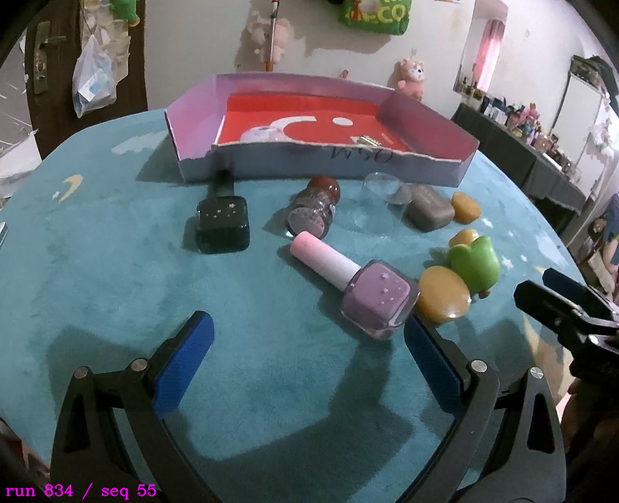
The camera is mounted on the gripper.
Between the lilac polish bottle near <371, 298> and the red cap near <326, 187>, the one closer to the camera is the lilac polish bottle.
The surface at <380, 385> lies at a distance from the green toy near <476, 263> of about 10cm.
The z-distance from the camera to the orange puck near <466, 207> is 20cm.
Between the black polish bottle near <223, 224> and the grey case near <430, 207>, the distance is 16cm.
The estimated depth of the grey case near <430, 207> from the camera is 18cm.
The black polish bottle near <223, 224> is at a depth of 13cm.
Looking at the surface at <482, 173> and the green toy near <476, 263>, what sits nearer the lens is the green toy near <476, 263>.
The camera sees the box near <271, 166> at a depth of 19cm.
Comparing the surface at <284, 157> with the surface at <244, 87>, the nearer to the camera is the surface at <284, 157>.
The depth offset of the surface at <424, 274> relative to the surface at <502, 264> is -4cm.
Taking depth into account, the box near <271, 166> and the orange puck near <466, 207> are 19cm apart.
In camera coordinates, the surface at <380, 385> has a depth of 10cm.
